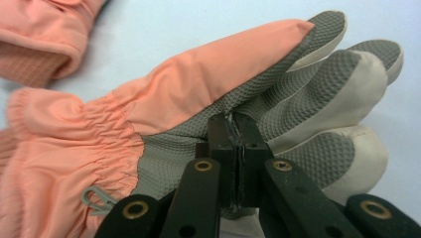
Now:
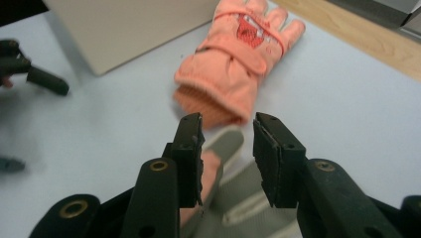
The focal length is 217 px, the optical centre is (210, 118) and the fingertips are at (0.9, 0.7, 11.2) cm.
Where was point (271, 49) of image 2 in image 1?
out of view
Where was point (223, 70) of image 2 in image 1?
[15, 10]
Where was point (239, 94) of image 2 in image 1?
[50, 31]
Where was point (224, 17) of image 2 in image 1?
out of view
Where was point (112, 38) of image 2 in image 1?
out of view
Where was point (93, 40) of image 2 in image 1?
out of view
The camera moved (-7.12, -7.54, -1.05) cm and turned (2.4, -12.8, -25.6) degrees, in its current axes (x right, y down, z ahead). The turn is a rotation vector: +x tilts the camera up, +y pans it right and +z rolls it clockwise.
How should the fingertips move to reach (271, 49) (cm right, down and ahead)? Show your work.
In image 1: out of view, so can't triangulate
Depth ≈ 22.8 cm
Right of the camera ≈ 6.5 cm
Down from the camera ≈ -7.4 cm
From the fingertips = (right, down, depth) − fingertips = (6.5, -7.4, 22.8) − (0.9, 0.7, 11.2) = (5.6, -8.1, 11.6) cm
Would the fingertips close on that exact spot? no
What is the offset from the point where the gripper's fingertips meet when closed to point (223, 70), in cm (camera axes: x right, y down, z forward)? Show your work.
In image 1: (15, 10)
Lens distortion: small
With the camera's turn undone = (15, 10) rotated by (-2.4, 12.8, 25.6) degrees = (142, -19)
Parallax in y = -19 − 70 = -89 px
Pixels from centre = -19 − 118 = -137 px
Depth = (focal length × move down − pixels from centre × move ahead) ÷ parallax = (217 × (-7.54) − (-137) × (-1.05)) ÷ (-89) = (-1636.18 − 143.85) ÷ (-89) = -1780.03 ÷ (-89) = 20.0 cm
Right of the camera = (x − centre x) × depth ÷ focal length = (223 − 210) × 20.0 ÷ 217 = 1.2 cm
Down from the camera = (y − centre y) × depth ÷ focal length = (70 − 118) × 20.0 ÷ 217 = -4.4 cm
From the fingertips = (right, down, depth) − fingertips = (1.2, -4.4, 20.0) − (0.9, 0.7, 11.2) = (0.3, -5.1, 8.8) cm
Would the fingertips close on that exact spot? no
